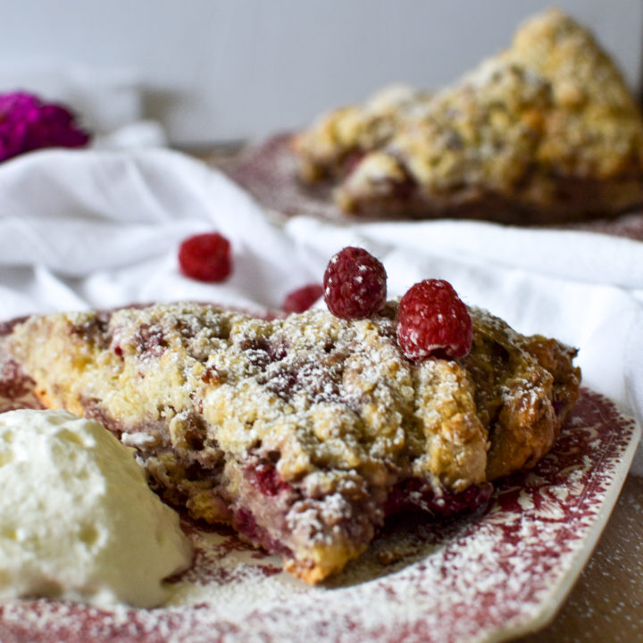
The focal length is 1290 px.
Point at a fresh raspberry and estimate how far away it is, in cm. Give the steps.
Pixel: (433, 321)
Opposite edges: (414, 285), (452, 356)
Span in the image = sqrt((452 - 414)^2 + (356 - 285)^2) = 81 px
Real span ≈ 2.1 cm
Depth = focal length * real span / span in the image = 1290 * 2.1 / 81 = 33.4 cm
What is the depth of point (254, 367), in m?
0.339
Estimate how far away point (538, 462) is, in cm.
34.7
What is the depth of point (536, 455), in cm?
33.8
